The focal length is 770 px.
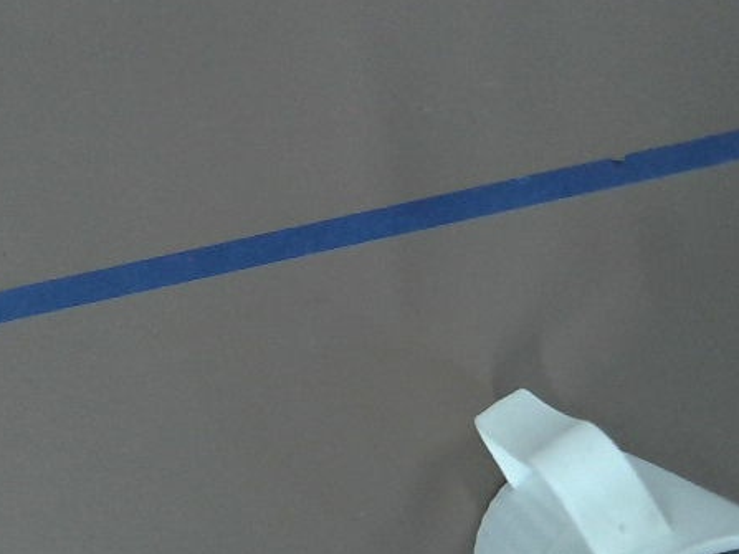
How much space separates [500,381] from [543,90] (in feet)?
0.319

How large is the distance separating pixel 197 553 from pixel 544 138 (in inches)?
7.02

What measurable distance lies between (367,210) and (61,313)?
0.342 feet

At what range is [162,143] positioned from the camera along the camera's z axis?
0.244 meters

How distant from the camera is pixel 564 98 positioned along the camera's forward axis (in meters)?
0.260

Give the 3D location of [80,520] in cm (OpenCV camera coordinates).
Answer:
(-9.4, 7.9, 24.3)

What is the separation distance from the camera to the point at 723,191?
26.7cm

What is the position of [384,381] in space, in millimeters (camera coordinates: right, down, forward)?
(5, 34, 254)

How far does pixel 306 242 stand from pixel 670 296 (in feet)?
0.406

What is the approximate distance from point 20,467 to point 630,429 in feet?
0.664

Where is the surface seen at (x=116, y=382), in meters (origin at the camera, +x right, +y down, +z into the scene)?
(-0.082, 0.034, 0.244)

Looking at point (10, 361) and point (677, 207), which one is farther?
point (677, 207)

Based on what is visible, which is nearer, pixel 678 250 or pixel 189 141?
pixel 189 141

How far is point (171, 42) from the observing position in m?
0.244

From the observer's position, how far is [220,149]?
24.7cm

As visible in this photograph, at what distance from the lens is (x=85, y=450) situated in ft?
0.796

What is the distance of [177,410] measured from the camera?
24.6cm

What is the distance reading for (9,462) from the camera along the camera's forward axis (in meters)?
0.240

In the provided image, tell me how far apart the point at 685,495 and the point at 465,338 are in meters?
0.083

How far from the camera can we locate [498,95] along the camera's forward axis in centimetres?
25.7
